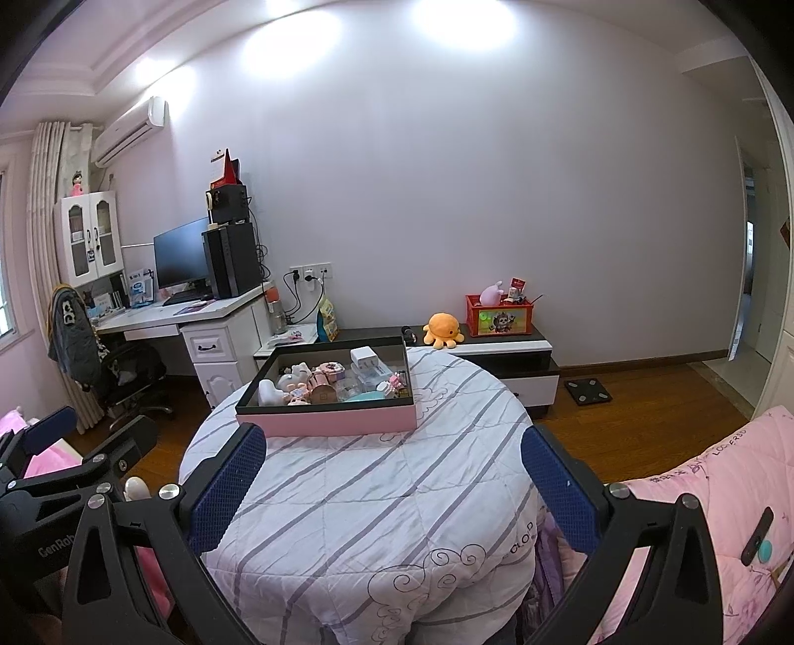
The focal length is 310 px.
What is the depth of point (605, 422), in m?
1.292
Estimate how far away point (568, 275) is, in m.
1.548
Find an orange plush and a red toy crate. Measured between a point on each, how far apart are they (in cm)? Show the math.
Orange plush: pixel (442, 330), depth ≈ 141.4 cm
Red toy crate: pixel (508, 319), depth ≈ 145.1 cm
Gap in the image plane ≈ 35.4 cm
Depth gap = 145.1 − 141.4 = 3.7 cm
Total distance = √(gap in the image plane² + depth gap²) = √(35.4² + 3.7²) = 35.6 cm
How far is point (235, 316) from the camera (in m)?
1.318
